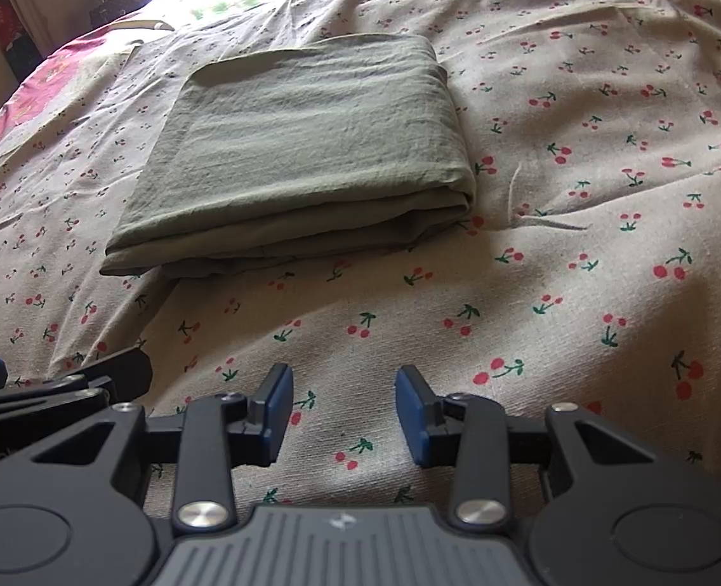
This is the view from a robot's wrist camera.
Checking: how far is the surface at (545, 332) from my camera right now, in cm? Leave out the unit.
16.3

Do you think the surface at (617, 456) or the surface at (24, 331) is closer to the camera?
surface at (617, 456)

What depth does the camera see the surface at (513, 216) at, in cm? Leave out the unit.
21.4

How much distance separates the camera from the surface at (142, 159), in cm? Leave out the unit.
39.4

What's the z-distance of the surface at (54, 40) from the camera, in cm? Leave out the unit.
177.6

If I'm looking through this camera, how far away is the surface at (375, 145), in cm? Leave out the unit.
22.7

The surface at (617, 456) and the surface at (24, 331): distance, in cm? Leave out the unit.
35.3

